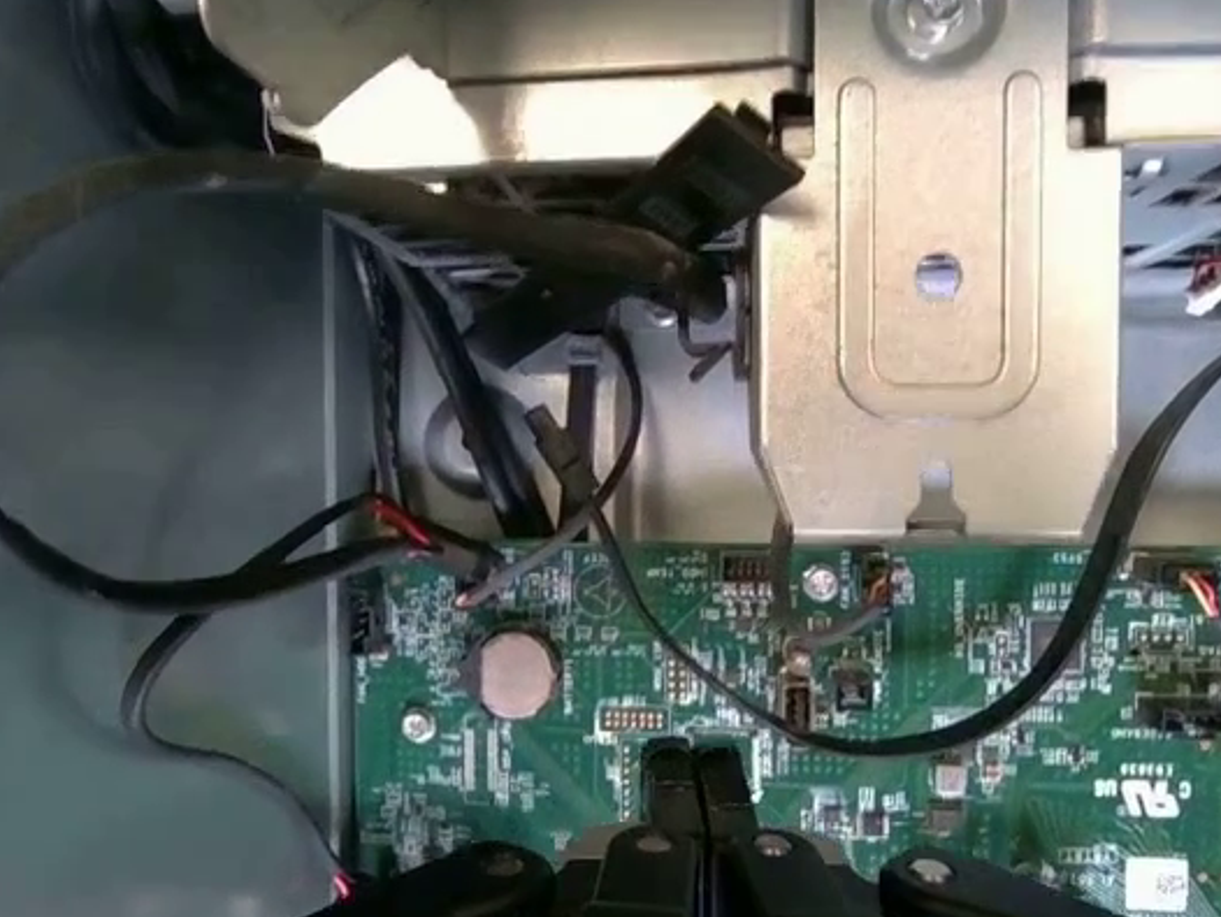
> If a gripper meant to grasp the rightmost of the metal bracket at 936,277 or the round coin battery at 516,674 in the image slipped onto the other one, which did it end up grasping?
The round coin battery
> When the metal bracket at 936,277 is spotted after the round coin battery at 516,674 during a straight side-to-side glance across the photo, toward which side, left or right, is the glance moving?
Right
> Reading the image from its top edge downward, does the metal bracket at 936,277 come before the round coin battery at 516,674?
Yes
> If a horizontal line sweeps down the photo from its top edge, which would it touch first, the metal bracket at 936,277 or the round coin battery at 516,674?
The metal bracket
> Of the statements the round coin battery at 516,674 is nearer or the metal bracket at 936,277 is nearer, regarding closeness to the lens, which one holds?
The metal bracket is nearer
> A gripper starting at the camera moves straight at a fixed speed. Which of the metal bracket at 936,277 or the round coin battery at 516,674 takes less time to reach?
The metal bracket
